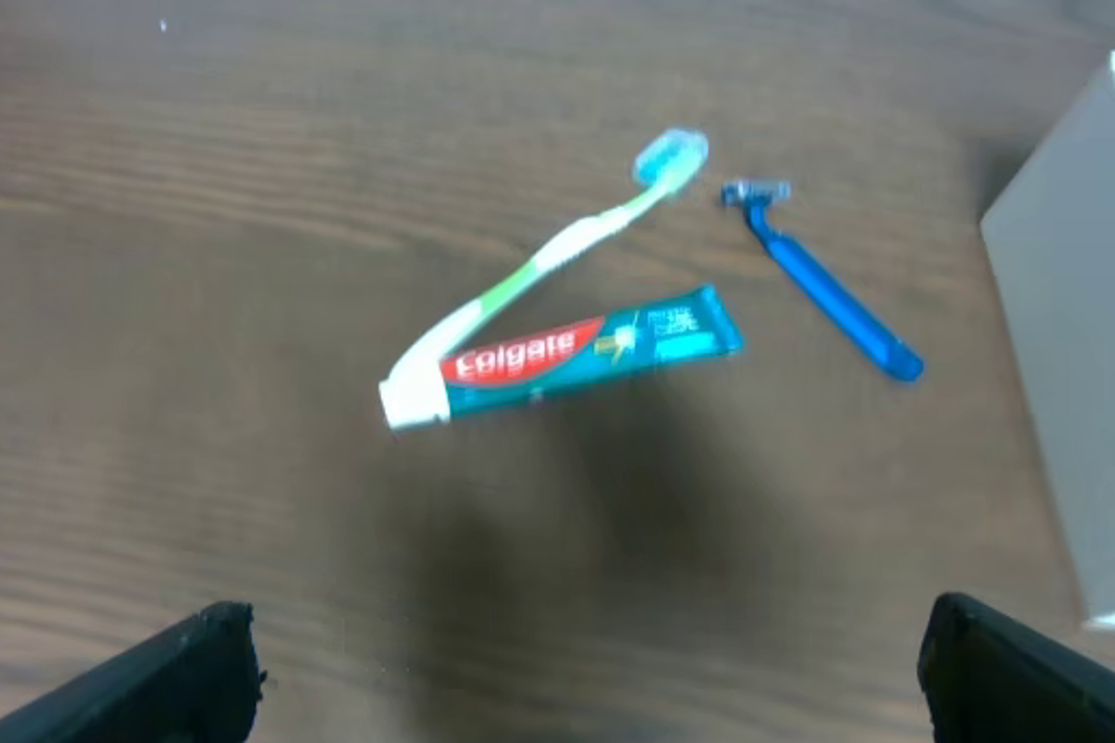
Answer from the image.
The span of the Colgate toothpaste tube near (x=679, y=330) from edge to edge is 2.5cm.
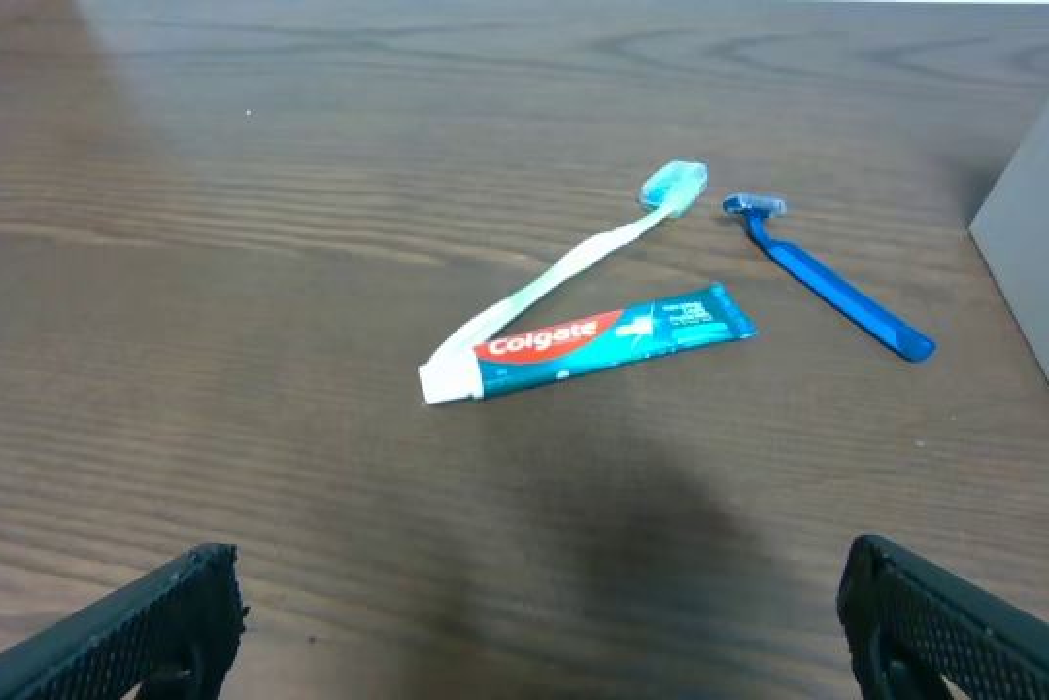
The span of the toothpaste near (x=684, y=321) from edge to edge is 2.2cm.
